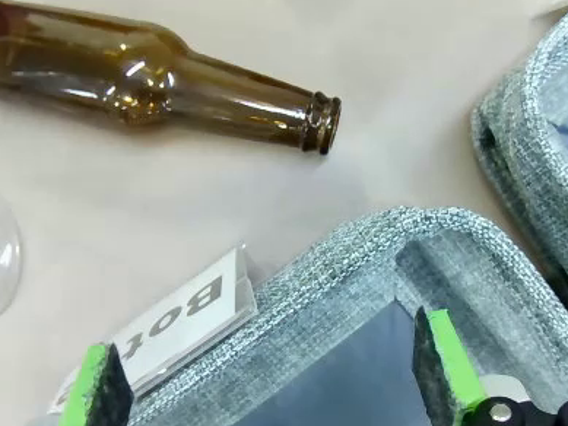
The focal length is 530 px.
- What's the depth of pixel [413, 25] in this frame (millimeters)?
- 254 millimeters
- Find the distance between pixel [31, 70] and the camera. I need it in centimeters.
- 22.5 centimeters
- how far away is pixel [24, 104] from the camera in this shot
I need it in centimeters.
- 26.6 centimeters
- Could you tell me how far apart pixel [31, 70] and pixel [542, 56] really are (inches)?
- 8.6 inches
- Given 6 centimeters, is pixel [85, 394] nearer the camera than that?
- Nope
